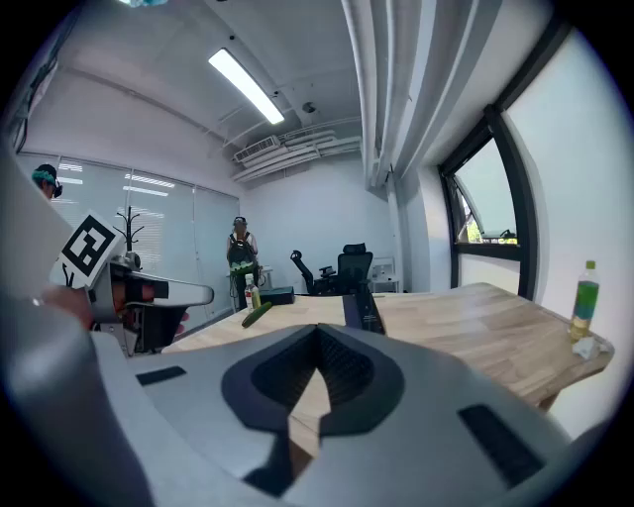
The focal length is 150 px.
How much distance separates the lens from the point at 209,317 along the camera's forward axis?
2157 millimetres

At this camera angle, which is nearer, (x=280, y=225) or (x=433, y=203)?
(x=433, y=203)

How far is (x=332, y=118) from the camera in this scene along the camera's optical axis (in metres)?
2.05

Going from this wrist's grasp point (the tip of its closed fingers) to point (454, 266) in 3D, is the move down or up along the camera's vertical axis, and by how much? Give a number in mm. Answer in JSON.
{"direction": "down", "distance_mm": 107}

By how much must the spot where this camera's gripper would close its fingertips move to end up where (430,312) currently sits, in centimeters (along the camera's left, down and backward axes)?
(-44.7, 18.3, -36.2)

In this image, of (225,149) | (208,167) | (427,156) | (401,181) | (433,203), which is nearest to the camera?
(427,156)

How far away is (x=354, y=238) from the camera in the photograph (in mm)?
2547

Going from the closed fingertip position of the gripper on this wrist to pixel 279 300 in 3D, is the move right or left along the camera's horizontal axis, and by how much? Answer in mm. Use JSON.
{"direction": "left", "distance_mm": 190}

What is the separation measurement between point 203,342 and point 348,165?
9.861 feet

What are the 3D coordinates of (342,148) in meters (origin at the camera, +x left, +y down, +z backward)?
(-0.451, -1.754, -2.235)

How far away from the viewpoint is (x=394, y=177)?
1.95m

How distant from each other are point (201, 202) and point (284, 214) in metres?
1.56

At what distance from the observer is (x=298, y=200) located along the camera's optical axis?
2818 mm

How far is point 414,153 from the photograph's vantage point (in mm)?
1254

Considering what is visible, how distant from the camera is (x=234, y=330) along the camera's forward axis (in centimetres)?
52.6

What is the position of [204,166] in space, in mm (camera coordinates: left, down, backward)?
(2037, -1544, -2155)

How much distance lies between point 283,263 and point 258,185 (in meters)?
1.86

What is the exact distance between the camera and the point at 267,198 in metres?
3.02

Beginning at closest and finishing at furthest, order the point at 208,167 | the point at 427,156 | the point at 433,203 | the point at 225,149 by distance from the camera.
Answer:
the point at 427,156
the point at 433,203
the point at 208,167
the point at 225,149

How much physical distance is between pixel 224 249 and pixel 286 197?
158.8 centimetres

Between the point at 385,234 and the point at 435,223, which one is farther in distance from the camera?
the point at 385,234

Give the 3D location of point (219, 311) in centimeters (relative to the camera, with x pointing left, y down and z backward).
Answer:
(176.4, 111.0, -235.8)

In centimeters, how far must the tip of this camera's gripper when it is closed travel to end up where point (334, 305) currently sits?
64.4

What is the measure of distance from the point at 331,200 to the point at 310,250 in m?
0.99

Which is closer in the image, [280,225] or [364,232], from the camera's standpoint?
[364,232]

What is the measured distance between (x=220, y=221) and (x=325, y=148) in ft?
7.68

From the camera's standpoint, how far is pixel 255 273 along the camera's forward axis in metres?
1.87
